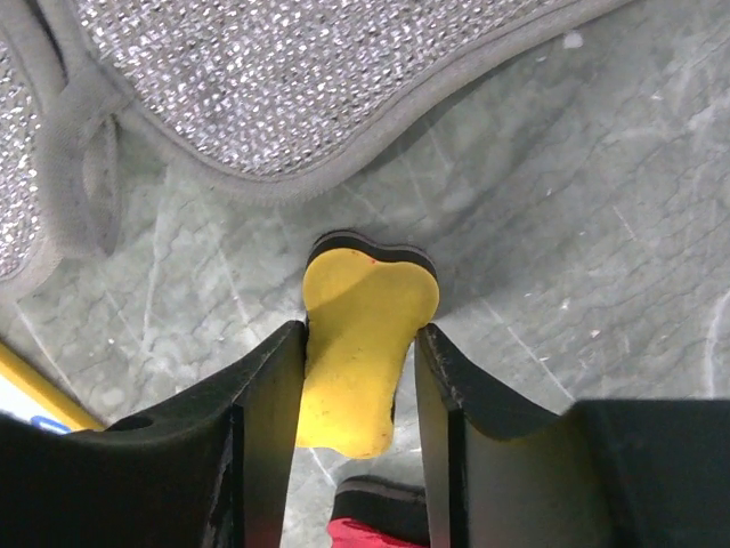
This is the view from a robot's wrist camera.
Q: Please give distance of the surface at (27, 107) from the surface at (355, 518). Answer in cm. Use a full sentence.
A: The distance of the surface at (27, 107) from the surface at (355, 518) is about 16.0 cm.
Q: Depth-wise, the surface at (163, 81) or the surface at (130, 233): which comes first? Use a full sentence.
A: Looking at the surface at (163, 81) and the surface at (130, 233), what sits nearer the lens is the surface at (163, 81).
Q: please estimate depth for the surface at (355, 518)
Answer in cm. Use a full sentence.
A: In this image, the depth of the surface at (355, 518) is roughly 18.0 cm.
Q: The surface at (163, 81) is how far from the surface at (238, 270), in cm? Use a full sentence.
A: The direct distance between the surface at (238, 270) and the surface at (163, 81) works out to 6.1 cm.
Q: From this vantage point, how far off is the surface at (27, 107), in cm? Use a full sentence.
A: The surface at (27, 107) lies at roughly 11.0 cm from the camera.
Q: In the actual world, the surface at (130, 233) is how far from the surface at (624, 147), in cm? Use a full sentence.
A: As the crow flies, the surface at (130, 233) to the surface at (624, 147) is 14.5 cm.
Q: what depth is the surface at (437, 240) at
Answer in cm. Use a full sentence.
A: The camera is separated from the surface at (437, 240) by 14.6 cm.
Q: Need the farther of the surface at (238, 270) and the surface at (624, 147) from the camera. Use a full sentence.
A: Comparing how far the surface at (238, 270) and the surface at (624, 147) are from the camera, the farther is the surface at (238, 270).
